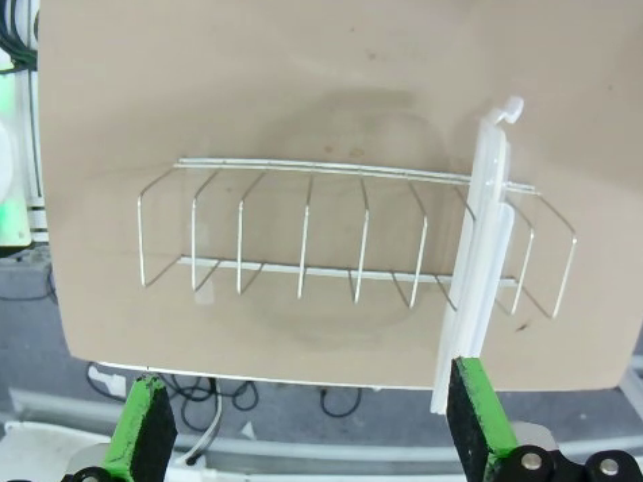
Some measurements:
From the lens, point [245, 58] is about 0.382 metres away.
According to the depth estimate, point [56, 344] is 1.637 metres from the camera.
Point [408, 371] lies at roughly 0.440 metres from the camera.
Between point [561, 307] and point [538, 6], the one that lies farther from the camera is point [561, 307].
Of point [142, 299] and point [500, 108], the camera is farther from point [142, 299].
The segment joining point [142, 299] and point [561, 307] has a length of 0.393 metres.
